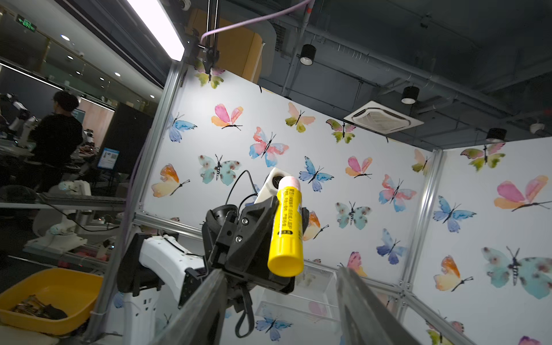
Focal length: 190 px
Input: How far is the glue stick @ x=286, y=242 beyond where the jaws currently end, along the gripper axis? A rough figure will do. Use a full sentence.
Output: Counting only the direction the gripper points, the glue stick is ahead of the jaw tips by 4 cm.
